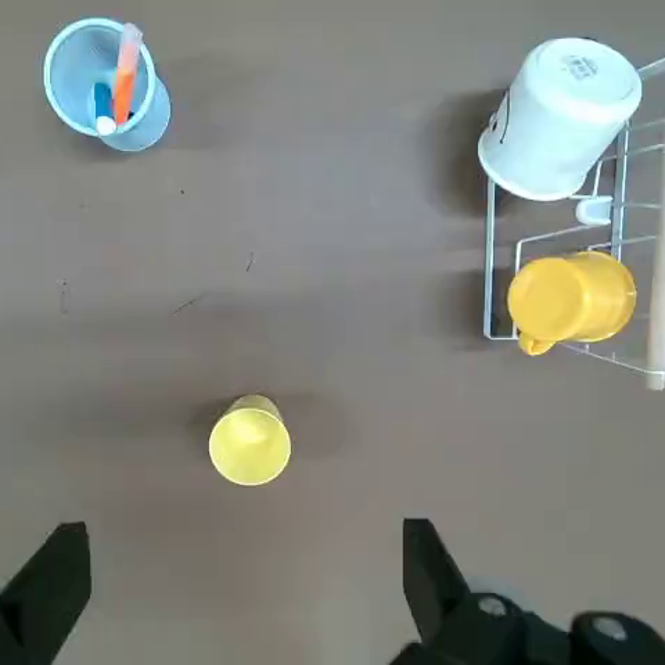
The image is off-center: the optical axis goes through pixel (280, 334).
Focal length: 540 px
If the gripper had to move its fingertip point to the yellow cup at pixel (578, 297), what x, y, z displacement in centimetres along the camera axes (x right, y down, z forward) would that be?
(22.8, -8.2, 23.8)
